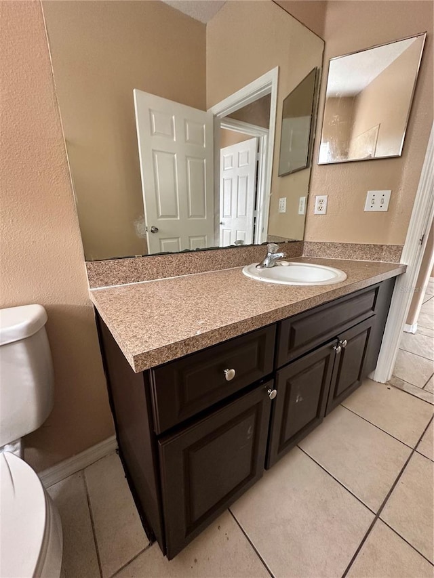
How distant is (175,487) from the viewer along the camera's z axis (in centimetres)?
64

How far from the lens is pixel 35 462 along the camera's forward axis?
3.16 feet

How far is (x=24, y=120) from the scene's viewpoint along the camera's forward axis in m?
0.69

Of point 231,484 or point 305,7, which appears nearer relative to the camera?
point 231,484

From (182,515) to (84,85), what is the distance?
138 centimetres

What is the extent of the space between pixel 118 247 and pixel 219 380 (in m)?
0.63

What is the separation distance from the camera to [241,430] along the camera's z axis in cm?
76

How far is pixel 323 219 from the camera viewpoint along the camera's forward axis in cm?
153

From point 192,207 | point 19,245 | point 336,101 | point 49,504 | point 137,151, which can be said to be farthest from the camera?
point 336,101

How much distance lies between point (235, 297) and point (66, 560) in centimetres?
104

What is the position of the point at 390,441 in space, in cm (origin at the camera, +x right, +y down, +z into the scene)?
(89, 78, 122)

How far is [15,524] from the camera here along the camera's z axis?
0.52 m

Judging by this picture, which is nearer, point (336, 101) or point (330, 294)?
point (330, 294)

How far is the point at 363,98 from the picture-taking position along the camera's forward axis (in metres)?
1.30

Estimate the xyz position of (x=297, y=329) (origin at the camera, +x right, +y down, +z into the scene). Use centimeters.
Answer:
(27, 14, 81)

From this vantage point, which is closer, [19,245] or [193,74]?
[19,245]

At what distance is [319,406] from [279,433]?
0.94ft

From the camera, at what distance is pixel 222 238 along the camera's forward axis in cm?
124

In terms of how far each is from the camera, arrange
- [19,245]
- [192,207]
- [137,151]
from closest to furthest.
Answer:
[19,245], [137,151], [192,207]

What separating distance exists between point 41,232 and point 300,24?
1.65 metres

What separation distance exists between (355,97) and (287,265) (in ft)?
3.32

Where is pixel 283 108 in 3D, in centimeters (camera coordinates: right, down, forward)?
(38, -102, 135)

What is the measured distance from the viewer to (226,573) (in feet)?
2.53
